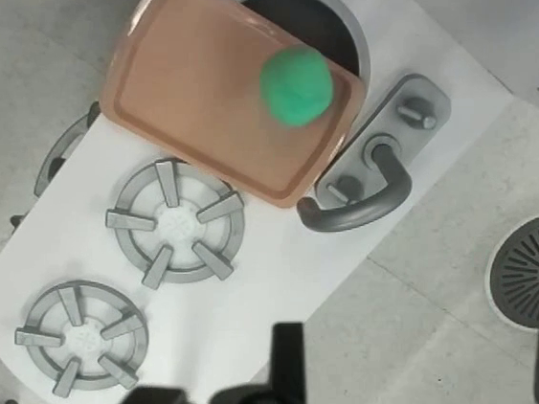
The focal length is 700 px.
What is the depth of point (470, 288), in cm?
124.7
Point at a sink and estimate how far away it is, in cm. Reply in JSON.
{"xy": [306, 13], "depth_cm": 64.9}
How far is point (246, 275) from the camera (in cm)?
76.1
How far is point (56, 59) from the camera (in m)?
1.110
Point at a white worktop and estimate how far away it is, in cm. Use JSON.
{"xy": [296, 262], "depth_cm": 75.6}
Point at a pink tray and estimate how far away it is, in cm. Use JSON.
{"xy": [199, 83], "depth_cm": 67.4}
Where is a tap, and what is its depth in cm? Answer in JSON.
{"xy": [398, 185], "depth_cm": 57.2}
